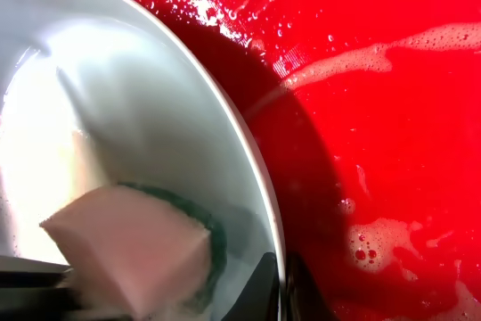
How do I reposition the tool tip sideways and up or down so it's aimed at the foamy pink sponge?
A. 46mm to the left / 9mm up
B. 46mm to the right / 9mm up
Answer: A.
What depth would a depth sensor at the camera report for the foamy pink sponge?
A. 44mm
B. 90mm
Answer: B.
